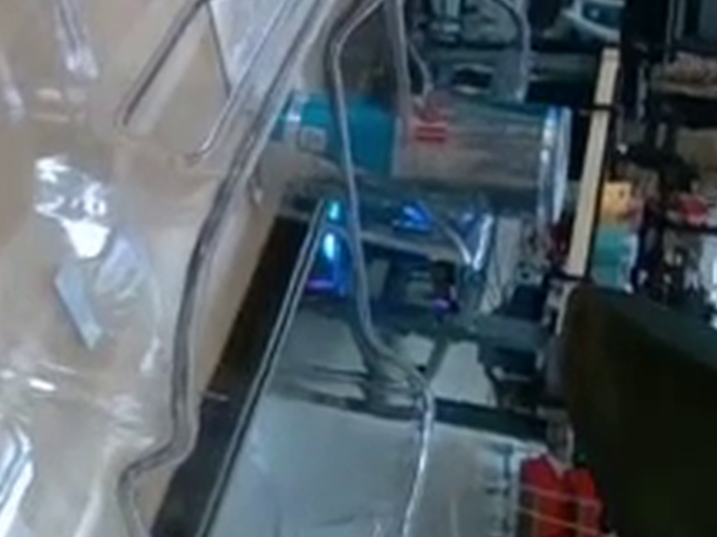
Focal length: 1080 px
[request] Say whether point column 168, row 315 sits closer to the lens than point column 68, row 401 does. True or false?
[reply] false
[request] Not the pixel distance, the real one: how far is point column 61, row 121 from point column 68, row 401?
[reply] ~10.6 centimetres
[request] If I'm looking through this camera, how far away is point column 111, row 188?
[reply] ~40.4 centimetres
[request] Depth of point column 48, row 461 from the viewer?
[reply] ~38.5 centimetres
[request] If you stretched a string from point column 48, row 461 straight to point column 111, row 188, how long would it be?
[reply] ~10.3 centimetres
